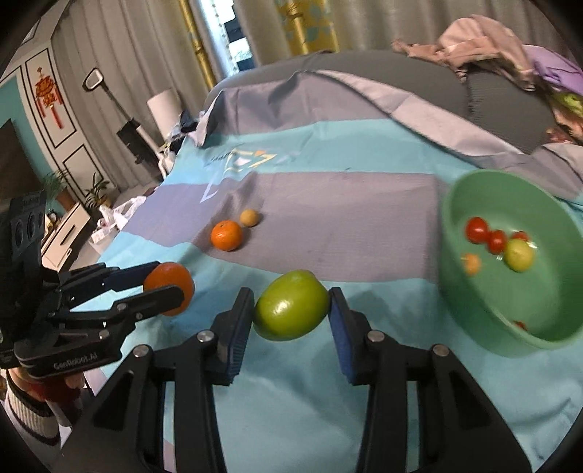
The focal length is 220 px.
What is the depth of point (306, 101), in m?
0.473
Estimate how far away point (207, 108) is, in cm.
59.2
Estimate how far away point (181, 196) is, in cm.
44.2
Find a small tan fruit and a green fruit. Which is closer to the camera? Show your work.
Small tan fruit: pixel (250, 217), depth ≈ 30.7 cm
Green fruit: pixel (294, 304), depth ≈ 9.8 cm
Compare the depths: 9.8 < 30.7
Closer to the camera: green fruit
